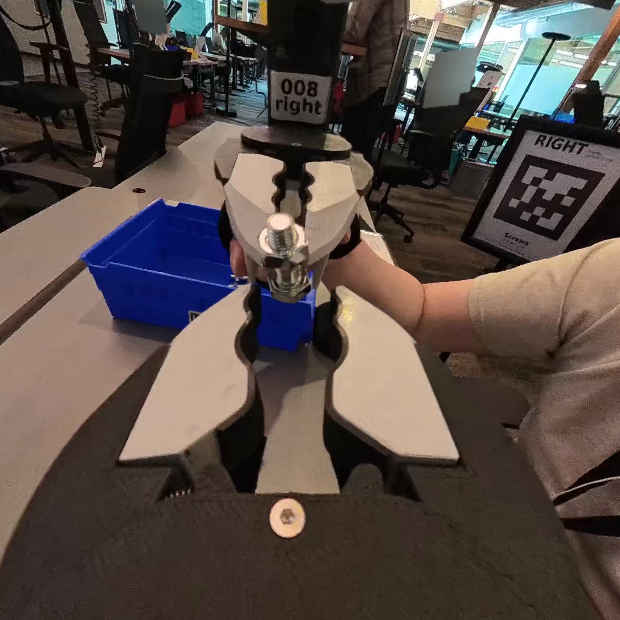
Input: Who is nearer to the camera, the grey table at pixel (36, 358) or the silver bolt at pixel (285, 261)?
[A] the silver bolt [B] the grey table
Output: A
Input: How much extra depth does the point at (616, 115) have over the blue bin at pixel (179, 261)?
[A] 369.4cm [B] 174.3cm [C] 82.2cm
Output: A
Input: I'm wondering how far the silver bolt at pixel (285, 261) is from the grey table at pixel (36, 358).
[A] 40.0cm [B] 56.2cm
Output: A
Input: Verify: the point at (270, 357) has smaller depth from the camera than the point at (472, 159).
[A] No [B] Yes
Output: B
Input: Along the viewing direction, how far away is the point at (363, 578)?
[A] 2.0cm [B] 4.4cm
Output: B
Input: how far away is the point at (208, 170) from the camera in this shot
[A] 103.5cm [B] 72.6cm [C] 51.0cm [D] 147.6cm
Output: A
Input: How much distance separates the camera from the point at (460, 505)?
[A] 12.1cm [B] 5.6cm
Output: B
